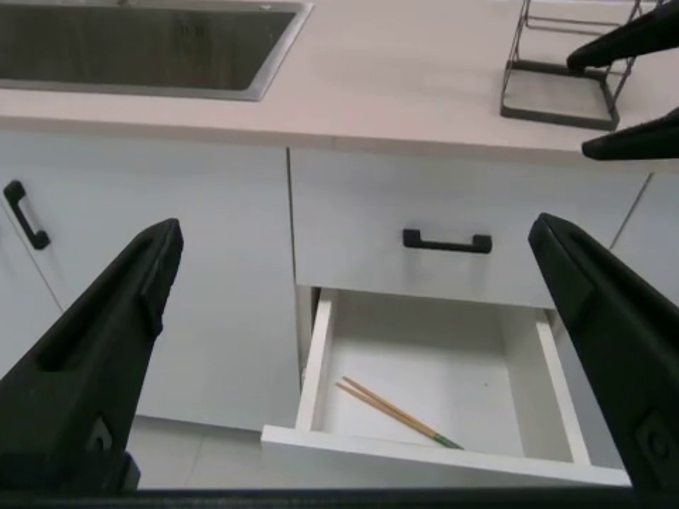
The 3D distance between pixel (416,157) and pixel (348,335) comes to 0.38 metres.
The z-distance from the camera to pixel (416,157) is 0.49 metres.
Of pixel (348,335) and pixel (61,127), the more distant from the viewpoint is pixel (348,335).
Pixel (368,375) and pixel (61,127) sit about 0.53 metres from each other.
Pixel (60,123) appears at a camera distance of 0.49 metres.
